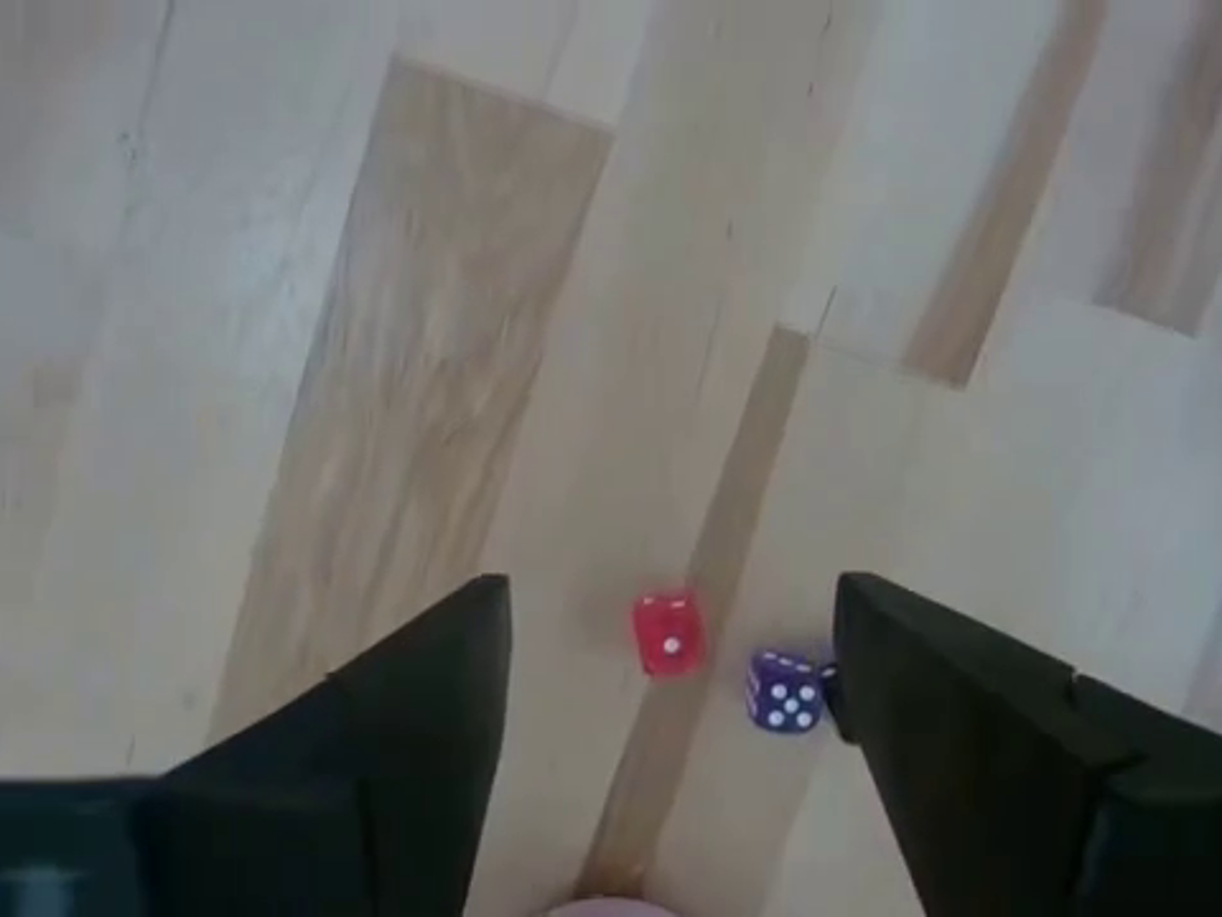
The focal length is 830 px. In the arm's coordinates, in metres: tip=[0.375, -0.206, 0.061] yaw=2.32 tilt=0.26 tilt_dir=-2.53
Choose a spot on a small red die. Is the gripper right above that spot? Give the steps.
Small red die: at (668, 627)
Where the gripper would land: (645, 527)
Gap right in the picture ≈ 0.004 m
Gap up in the picture ≈ -0.020 m
Picture right, in the arm's axes = (cos(yaw), sin(yaw)) = (cos(2.32), sin(2.32)) = (-0.681, 0.732)
Picture up, in the arm's axes = (-sin(yaw), cos(yaw)) = (-0.732, -0.681)
Move = gap right * picture right + gap up * picture up = 0.004 * (-0.681, 0.732) + (-0.020) * (-0.732, -0.681) = (0.012, 0.017) m
New position = tip + move = (0.375, -0.206) + (0.012, 0.017) = (0.387, -0.189) m
Length of the move = sqrt(0.012^2 + 0.017^2) = 0.021 m
Lined up (within 0.02 m)? 0.021 >= 0.02, so no
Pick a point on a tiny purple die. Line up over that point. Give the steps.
Tiny purple die: at (782, 683)
Where the gripper would land: (645, 527)
Gap right in the picture ≈ 0.029 m
Gap up in the picture ≈ -0.032 m
Picture right, in the arm's axes = (cos(yaw), sin(yaw)) = (cos(2.32), sin(2.32)) = (-0.681, 0.732)
Picture up, in the arm's axes = (-sin(yaw), cos(yaw)) = (-0.732, -0.681)
Move = gap right * picture right + gap up * picture up = 0.029 * (-0.681, 0.732) + (-0.032) * (-0.732, -0.681) = (0.004, 0.043) m
New position = tip + move = (0.375, -0.206) + (0.004, 0.043) = (0.379, -0.163) m
Length of the move = sqrt(0.004^2 + 0.043^2) = 0.043 m
Lined up before the move (within 0.02 m)? 0.043 >= 0.02, so no
